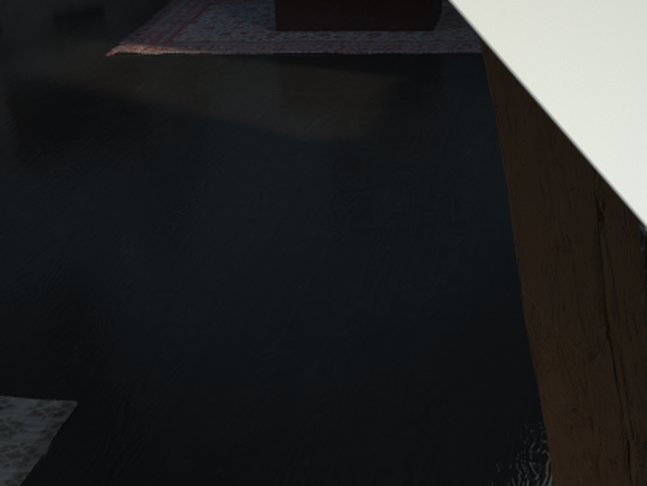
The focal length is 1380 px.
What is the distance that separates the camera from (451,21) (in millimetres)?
8124

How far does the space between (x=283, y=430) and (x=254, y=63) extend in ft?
13.0

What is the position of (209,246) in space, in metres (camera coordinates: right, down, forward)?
(-0.42, 0.02, 5.11)

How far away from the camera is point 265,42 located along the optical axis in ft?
25.9

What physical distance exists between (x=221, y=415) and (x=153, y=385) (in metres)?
0.30

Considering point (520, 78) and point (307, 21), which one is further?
point (307, 21)

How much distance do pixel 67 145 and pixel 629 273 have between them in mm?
4878

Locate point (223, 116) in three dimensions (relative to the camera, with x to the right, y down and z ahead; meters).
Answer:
(-0.48, -0.60, 6.63)

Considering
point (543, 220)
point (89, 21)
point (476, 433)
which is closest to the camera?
point (543, 220)

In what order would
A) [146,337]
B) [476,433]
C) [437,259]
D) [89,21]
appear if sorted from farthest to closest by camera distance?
[89,21] → [437,259] → [146,337] → [476,433]

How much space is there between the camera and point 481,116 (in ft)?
21.1

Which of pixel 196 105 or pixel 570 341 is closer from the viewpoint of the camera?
pixel 570 341

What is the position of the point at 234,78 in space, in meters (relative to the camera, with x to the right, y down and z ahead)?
(-0.47, -0.85, 7.23)

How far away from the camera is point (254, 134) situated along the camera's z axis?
20.8 ft

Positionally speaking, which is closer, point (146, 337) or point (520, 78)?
point (520, 78)

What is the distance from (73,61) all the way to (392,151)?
8.15 feet

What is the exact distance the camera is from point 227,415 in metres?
3.92

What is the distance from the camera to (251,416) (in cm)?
391

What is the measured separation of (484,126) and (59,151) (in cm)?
192

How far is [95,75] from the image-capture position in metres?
7.43

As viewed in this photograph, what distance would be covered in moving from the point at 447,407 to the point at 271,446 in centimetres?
53

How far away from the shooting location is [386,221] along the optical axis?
526 centimetres

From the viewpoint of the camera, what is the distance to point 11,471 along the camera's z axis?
3679 mm
